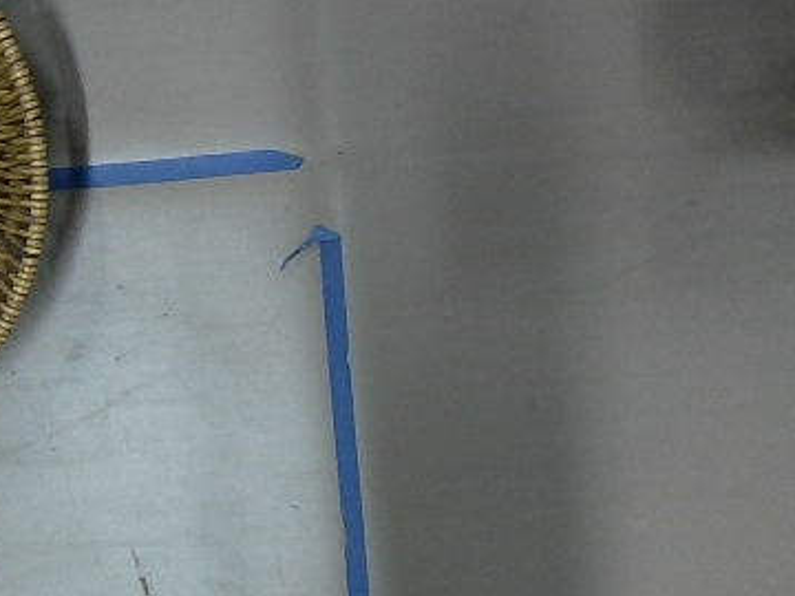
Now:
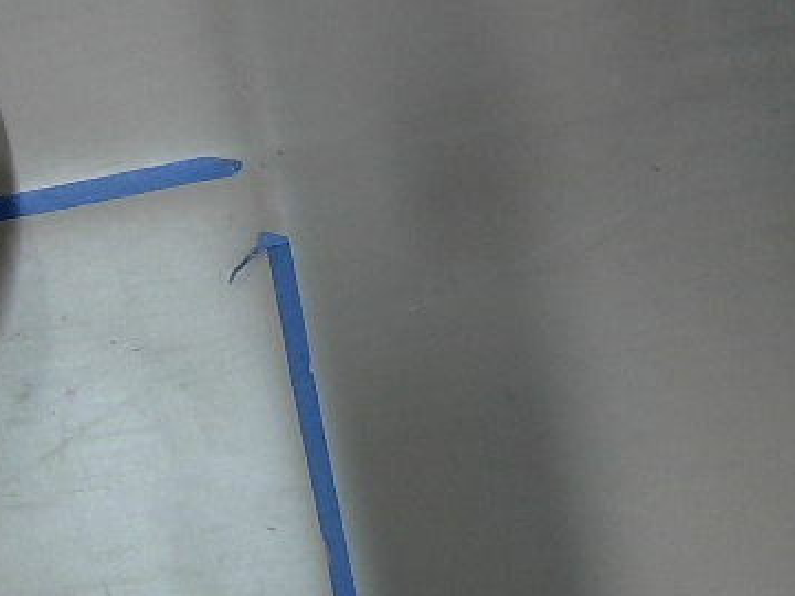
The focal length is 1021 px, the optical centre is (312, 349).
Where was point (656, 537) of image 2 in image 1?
[656, 552]
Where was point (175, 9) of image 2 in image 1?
[257, 9]
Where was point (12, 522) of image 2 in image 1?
[49, 475]
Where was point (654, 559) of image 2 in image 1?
[652, 573]
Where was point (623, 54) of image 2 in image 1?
[672, 93]
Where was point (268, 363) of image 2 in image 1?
[307, 349]
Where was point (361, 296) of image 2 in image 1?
[402, 295]
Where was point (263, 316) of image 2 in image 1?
[308, 305]
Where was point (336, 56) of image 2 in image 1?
[403, 67]
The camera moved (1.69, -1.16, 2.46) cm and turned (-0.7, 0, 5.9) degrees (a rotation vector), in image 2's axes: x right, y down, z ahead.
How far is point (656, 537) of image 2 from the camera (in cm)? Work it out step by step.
Same point in image 1: (656, 552)
Lens distortion: small
Without the rotation = (656, 552) rotated by (0.7, 0, -5.9) degrees = (674, 503)
Shift in y = 503 − 537 = -34 px
Pixels from centre = 503 − 349 = 154 px
Depth = (focal length × move down − pixels from centre × move ahead) ÷ shift = (1021 × (-1.16) − 154 × 2.46) ÷ (-34) = (-1184.36 − 378.84) ÷ (-34) = -1563.2 ÷ (-34) = 46.0 cm
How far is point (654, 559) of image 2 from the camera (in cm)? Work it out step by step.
Same point in image 1: (652, 573)
Lens distortion: small
Without the rotation = (652, 573) rotated by (0.7, 0, -5.9) degrees = (672, 524)
Shift in y = 524 − 559 = -35 px
Pixels from centre = 524 − 349 = 175 px
Depth = (focal length × move down − pixels from centre × move ahead) ÷ shift = (1021 × (-1.16) − 175 × 2.46) ÷ (-35) = (-1184.36 − 430.5) ÷ (-35) = -1614.86 ÷ (-35) = 46.1 cm
